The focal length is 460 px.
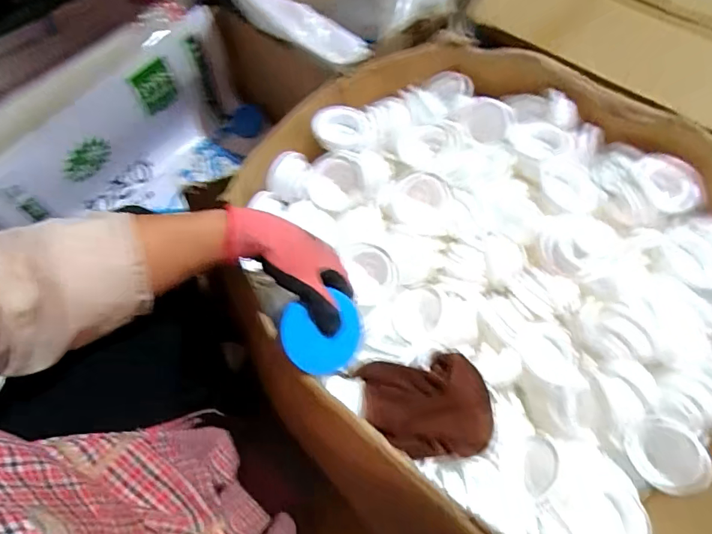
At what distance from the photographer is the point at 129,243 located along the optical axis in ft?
1.247

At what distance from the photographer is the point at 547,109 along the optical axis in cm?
69.0

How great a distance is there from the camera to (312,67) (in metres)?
0.825

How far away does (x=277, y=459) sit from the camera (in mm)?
738

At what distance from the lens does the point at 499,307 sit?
1.974 feet

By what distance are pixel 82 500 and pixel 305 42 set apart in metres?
0.721

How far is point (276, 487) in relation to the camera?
2.416ft

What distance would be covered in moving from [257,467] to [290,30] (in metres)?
0.728

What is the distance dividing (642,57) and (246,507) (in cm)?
106.2

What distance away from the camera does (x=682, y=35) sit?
86.6cm

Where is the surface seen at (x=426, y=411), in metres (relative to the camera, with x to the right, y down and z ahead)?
(0.073, 0.151, 0.483)

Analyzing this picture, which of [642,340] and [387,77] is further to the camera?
[387,77]

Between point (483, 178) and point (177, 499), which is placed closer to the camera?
point (177, 499)

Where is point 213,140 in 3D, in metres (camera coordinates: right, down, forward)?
(-0.324, -0.285, 1.012)

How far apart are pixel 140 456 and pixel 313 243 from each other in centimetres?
25.9

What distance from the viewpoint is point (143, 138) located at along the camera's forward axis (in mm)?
902

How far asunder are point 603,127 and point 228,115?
0.762 m

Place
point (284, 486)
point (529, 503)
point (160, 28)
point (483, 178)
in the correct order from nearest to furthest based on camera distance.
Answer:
point (529, 503), point (483, 178), point (284, 486), point (160, 28)

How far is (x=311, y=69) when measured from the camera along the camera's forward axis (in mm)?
833

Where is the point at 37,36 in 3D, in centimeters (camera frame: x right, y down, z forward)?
(-55.0, -39.7, 75.0)

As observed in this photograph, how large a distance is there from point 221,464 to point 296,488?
0.653 feet

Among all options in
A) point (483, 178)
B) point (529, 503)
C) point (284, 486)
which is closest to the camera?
point (529, 503)

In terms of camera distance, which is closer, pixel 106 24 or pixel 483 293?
pixel 483 293
